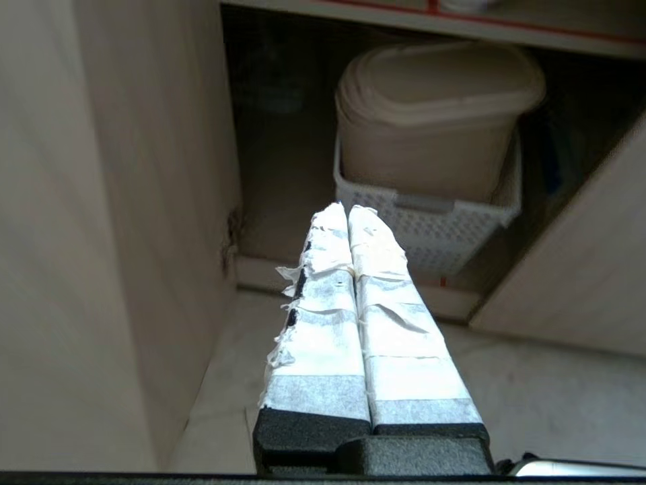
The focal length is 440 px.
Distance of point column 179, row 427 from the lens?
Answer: 60 centimeters.
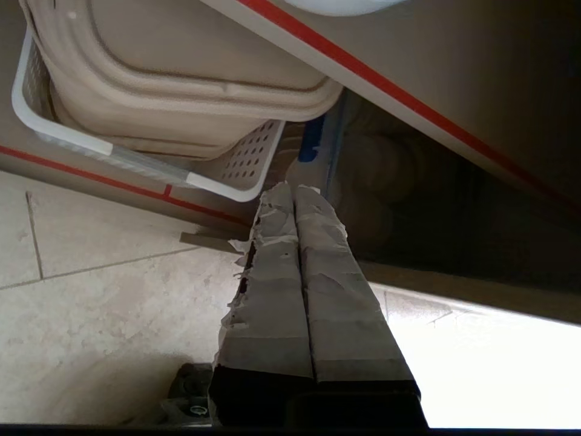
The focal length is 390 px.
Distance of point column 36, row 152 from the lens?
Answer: 47 centimeters.
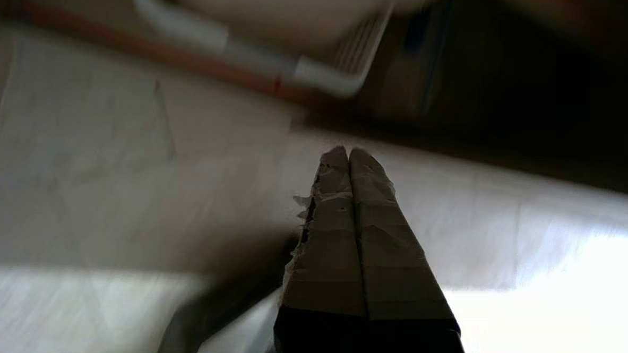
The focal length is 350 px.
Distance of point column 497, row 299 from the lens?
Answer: 107 centimeters.
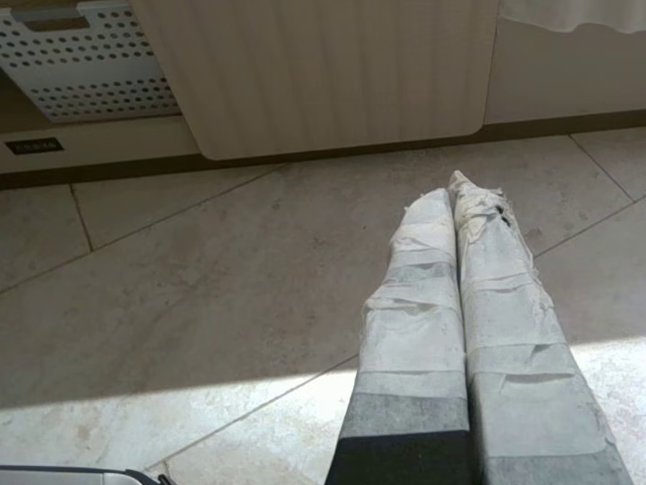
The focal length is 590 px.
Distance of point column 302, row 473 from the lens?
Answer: 67 centimeters.
